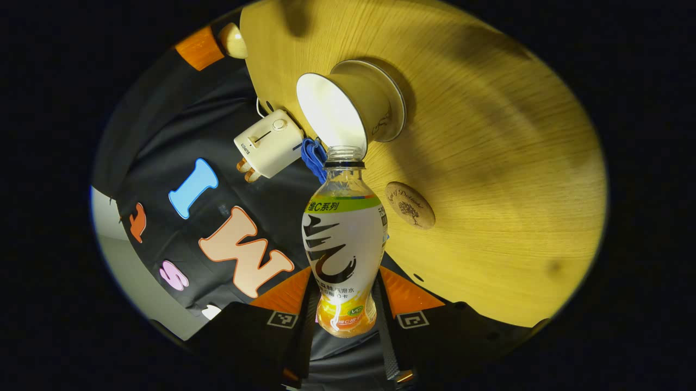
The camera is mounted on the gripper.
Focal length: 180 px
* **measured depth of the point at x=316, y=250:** 9.2 cm
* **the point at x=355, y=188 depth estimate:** 10.1 cm
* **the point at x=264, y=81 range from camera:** 33.4 cm
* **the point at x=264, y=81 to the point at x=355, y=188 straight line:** 48.9 cm
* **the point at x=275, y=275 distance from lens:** 61.6 cm
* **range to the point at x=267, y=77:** 29.5 cm
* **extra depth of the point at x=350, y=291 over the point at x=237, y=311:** 4.0 cm
